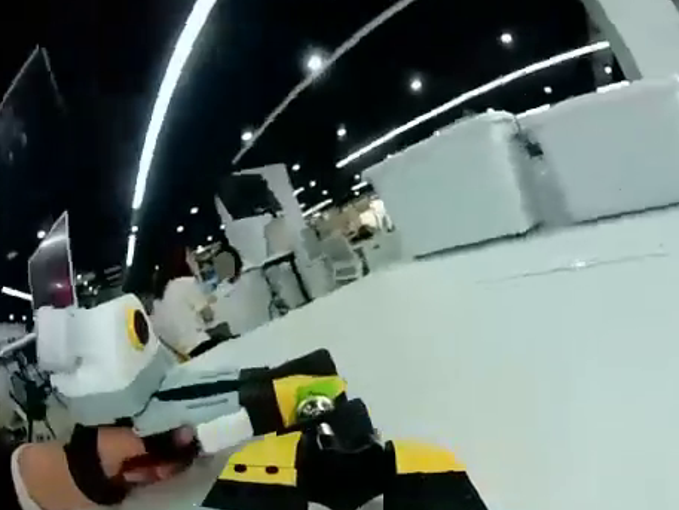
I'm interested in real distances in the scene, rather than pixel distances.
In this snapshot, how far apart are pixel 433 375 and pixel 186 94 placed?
3.580 metres

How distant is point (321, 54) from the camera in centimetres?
289.2

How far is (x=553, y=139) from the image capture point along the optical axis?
0.493m

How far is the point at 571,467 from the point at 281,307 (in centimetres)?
223.6

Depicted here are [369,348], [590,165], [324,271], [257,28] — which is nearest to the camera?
[369,348]

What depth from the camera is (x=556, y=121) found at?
1.541ft

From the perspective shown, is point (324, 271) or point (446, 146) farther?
point (324, 271)

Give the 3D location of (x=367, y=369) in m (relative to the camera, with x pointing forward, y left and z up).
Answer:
(0.267, -0.025, -0.103)

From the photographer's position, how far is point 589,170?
46.3 cm

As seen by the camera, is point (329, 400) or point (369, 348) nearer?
point (329, 400)

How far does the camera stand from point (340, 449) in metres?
0.089

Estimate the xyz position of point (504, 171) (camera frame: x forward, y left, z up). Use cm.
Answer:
(60.0, -35.6, 19.0)

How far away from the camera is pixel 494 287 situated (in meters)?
0.360

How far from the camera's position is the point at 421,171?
2.408ft

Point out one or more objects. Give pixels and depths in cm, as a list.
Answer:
- fixture (335, 452): 8.8 cm

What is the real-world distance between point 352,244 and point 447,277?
2.979 meters

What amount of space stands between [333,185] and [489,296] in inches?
185.93

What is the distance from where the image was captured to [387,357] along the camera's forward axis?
28.0 cm
